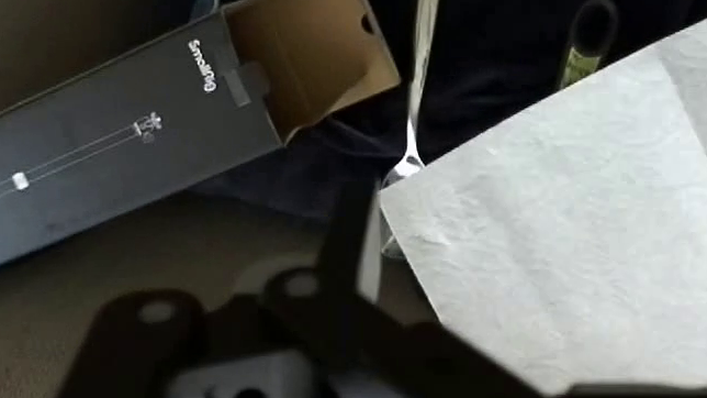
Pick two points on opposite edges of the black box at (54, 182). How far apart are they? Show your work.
True size ≈ 8.7 cm
Edges: (17, 104), (78, 231)
Size in the image = √((78 - 17)² + (231 - 104)²) = 141 px
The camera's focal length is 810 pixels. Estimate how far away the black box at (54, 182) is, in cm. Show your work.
Depth = focal length · true size / size in the image = 810 · 8.7 / 141 = 50.0 cm
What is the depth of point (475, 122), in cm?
49.2
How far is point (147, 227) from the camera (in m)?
0.60
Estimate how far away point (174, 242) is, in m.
0.59
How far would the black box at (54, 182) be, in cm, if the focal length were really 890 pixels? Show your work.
Depth = focal length · true size / size in the image = 890 · 8.7 / 141 = 54.9 cm
